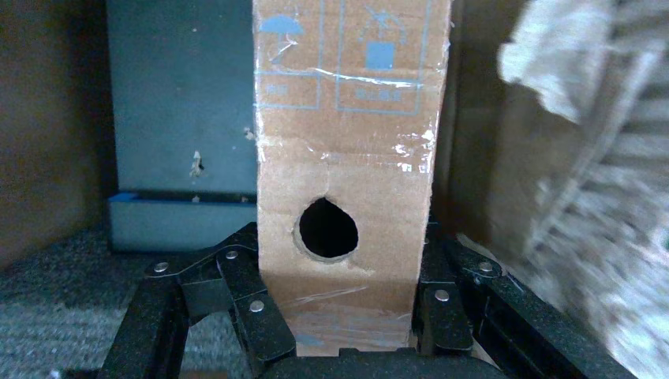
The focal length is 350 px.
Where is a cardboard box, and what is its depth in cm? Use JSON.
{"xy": [352, 54], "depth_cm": 8.5}
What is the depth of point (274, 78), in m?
0.087
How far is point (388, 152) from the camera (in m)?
0.091
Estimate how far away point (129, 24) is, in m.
0.243
